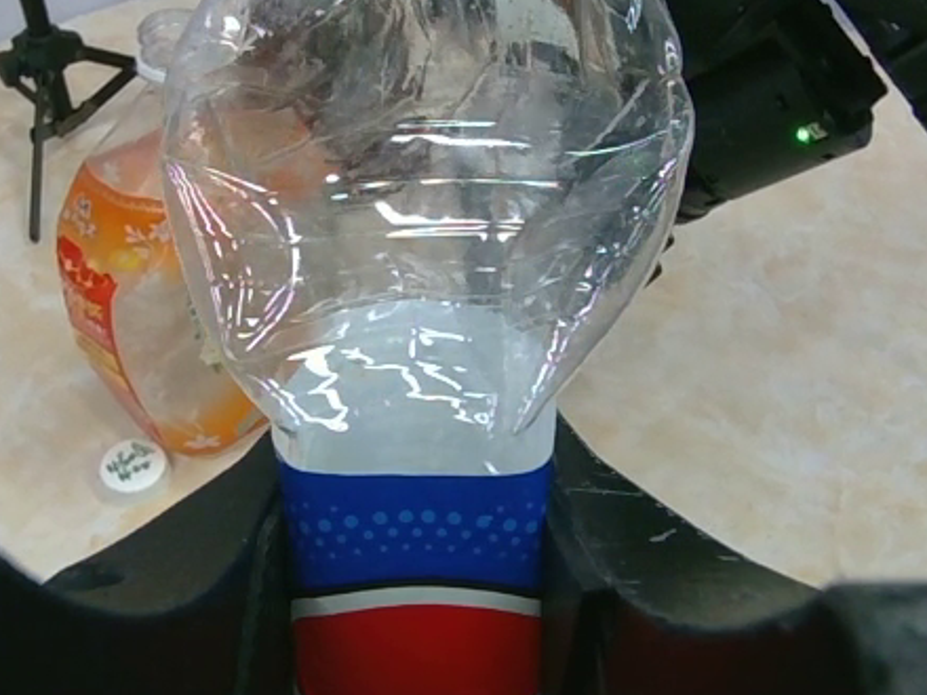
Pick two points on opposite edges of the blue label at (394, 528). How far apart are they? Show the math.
Actual size ~ 2.5 cm
Edge pixels: (289, 528), (540, 528)
Apparent size = 540 - 289 = 251 px
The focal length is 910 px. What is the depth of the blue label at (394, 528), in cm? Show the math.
Distance = focal length * actual size / apparent size = 910 * 2.5 / 251 = 9.1 cm
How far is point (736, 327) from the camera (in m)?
0.494
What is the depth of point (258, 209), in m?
0.094
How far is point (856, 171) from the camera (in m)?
0.607
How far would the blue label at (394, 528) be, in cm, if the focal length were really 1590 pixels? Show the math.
Distance = focal length * actual size / apparent size = 1590 * 2.5 / 251 = 15.8 cm
